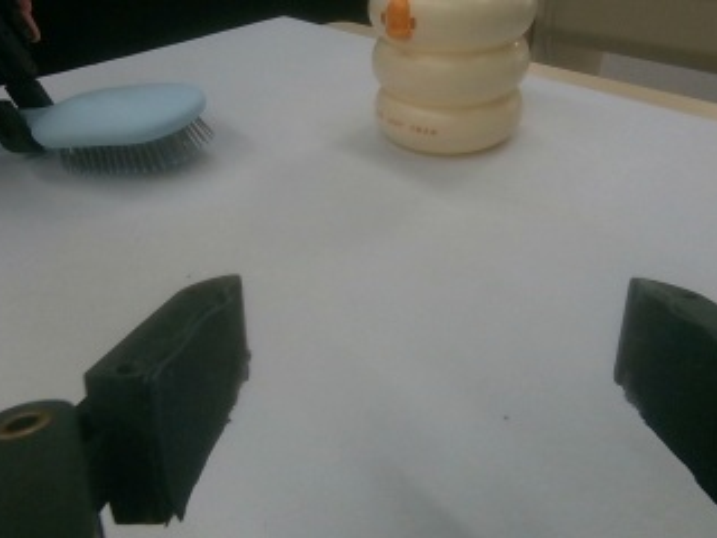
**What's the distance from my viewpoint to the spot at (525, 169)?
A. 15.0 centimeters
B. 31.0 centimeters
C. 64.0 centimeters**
B

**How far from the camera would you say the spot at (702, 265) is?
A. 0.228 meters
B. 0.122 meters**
A

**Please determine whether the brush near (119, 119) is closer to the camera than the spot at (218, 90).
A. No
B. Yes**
B

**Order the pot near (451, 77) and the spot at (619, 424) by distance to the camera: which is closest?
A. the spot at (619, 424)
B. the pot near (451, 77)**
A

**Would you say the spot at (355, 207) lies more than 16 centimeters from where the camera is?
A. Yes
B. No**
A

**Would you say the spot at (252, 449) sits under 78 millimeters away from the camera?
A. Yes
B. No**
B

